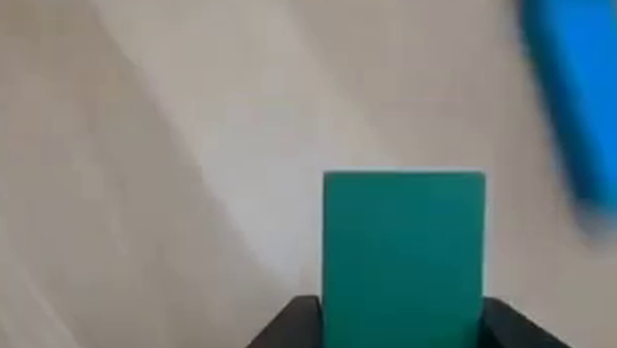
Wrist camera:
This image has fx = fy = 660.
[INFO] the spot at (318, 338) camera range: 88 mm
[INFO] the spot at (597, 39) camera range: 191 mm
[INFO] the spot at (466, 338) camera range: 93 mm
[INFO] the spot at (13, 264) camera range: 163 mm
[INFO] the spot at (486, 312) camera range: 95 mm
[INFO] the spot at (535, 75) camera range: 200 mm
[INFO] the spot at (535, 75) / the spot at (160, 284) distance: 126 mm
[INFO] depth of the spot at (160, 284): 166 mm
